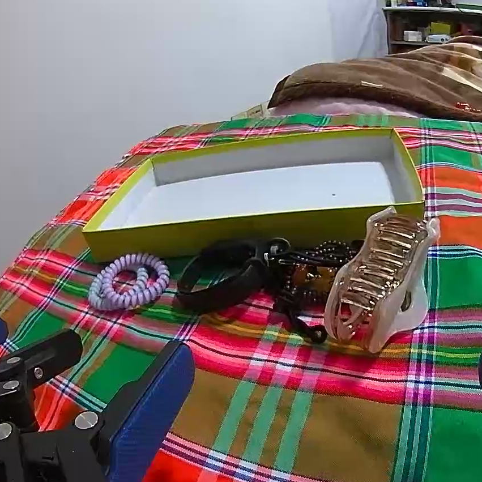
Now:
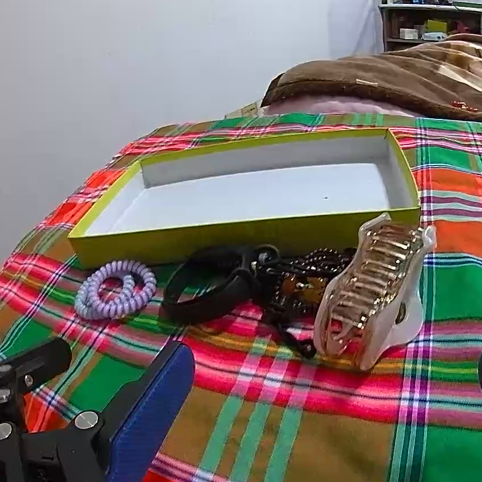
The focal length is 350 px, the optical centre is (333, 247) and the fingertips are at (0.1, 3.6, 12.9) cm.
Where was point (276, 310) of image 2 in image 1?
[288, 298]
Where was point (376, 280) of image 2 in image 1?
[384, 268]
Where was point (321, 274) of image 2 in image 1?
[330, 264]
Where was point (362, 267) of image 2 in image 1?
[370, 256]
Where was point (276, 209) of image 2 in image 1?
[285, 204]
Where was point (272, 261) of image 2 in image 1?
[283, 252]
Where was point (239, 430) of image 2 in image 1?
[252, 412]
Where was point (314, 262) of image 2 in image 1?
[324, 253]
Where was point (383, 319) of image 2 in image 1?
[390, 304]
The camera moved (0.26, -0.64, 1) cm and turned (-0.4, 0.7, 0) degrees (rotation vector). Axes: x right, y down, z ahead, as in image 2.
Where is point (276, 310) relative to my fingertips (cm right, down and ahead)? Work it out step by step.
In image 1: (288, 298)
Lens distortion: small
With the camera's turn undone = (288, 298) rotated by (0.4, -0.7, 0) degrees = (284, 296)
Shift in y = 296 - 310 = -14 px
Pixels from centre = 296 - 247 = 49 px
Depth = (focal length * move down - pixels from centre * move ahead) / shift = (350 * (-0.64) - 49 * 1) / (-14) = (-224 - 49) / (-14) = -273 / (-14) = 19.5 cm
Right of the camera: about -3.3 cm
Down from the camera: about 3.6 cm
Offset = (right, down, depth) - fingertips = (-3.3, 3.6, 19.5) - (0.1, 3.6, 12.9) = (-3.4, 0.0, 6.6) cm
Between the fingers? no
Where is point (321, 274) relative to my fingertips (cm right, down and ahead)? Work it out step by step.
In image 1: (330, 264)
Lens distortion: small
With the camera's turn undone = (330, 264) rotated by (0.4, -0.7, 0) degrees = (326, 262)
Shift in y = 262 - 274 = -12 px
Pixels from centre = 262 - 247 = 15 px
Depth = (focal length * move down - pixels from centre * move ahead) / shift = (350 * (-0.64) - 15 * 1) / (-12) = (-224 - 15) / (-12) = -239 / (-12) = 19.9 cm
Right of the camera = (x - centre x) * depth / focal length = (321 - 333) * 19.9 / 350 = -0.7 cm
Down from the camera = (y - centre y) * depth / focal length = (274 - 247) * 19.9 / 350 = 1.5 cm
Offset = (right, down, depth) - fingertips = (-0.7, 1.5, 19.9) - (0.1, 3.6, 12.9) = (-0.8, -2.1, 7.0) cm
Between the fingers? no
